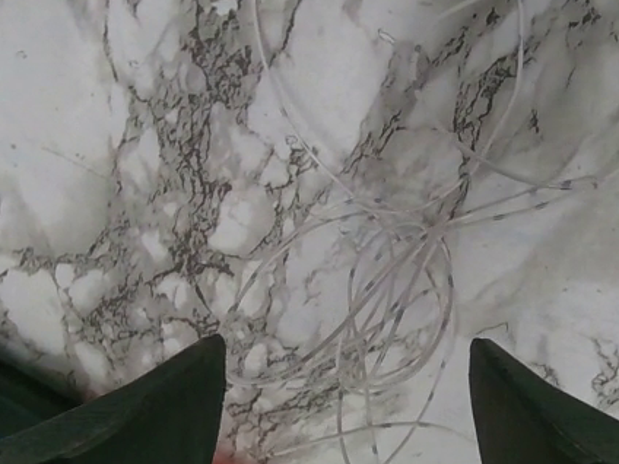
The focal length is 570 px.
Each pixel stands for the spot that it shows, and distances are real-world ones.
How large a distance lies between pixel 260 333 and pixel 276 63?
0.412ft

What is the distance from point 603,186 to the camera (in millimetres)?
189

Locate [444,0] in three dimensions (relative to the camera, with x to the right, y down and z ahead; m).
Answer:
(0.043, -0.072, 0.181)

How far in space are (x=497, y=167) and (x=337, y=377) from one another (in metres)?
0.128

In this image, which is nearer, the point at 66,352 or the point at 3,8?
the point at 3,8

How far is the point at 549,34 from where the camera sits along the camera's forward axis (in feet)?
0.573

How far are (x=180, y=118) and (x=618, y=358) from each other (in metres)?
0.199

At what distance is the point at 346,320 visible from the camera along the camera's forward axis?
253 millimetres

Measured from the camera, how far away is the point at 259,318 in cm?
26.9

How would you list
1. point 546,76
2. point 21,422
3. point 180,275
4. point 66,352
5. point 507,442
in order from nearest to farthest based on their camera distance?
point 507,442
point 546,76
point 180,275
point 21,422
point 66,352

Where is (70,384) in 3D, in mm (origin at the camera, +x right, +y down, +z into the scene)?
(-138, 89, 341)

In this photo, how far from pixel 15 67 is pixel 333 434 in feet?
0.716

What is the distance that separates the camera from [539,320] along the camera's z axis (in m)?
0.220

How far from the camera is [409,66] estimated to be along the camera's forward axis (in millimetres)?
194

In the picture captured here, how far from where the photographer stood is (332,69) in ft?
0.669

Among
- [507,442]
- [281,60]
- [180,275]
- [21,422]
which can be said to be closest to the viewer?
[507,442]

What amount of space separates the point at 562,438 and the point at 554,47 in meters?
0.138

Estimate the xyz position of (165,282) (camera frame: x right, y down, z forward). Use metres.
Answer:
(-0.067, 0.024, 0.278)

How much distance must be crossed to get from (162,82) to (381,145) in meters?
0.087

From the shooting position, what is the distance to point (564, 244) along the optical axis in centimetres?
20.3

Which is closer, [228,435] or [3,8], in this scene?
[3,8]

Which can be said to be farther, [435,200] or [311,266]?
[311,266]

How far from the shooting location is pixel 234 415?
308 millimetres
